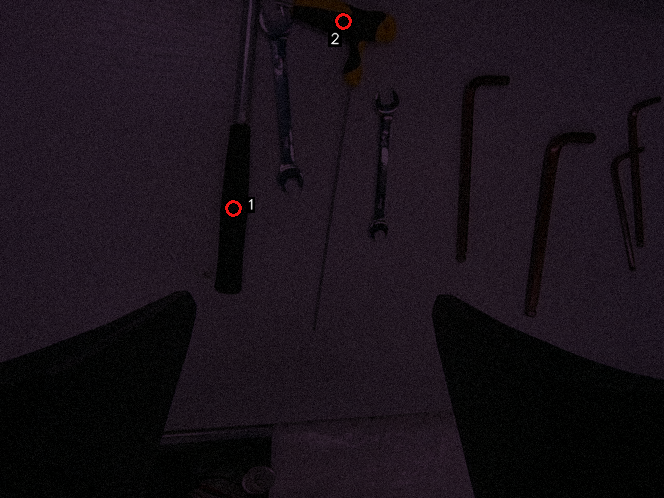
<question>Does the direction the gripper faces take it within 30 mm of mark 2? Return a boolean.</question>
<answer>true</answer>
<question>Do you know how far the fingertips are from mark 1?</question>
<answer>about 171 mm</answer>
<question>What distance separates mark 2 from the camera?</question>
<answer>about 287 mm</answer>
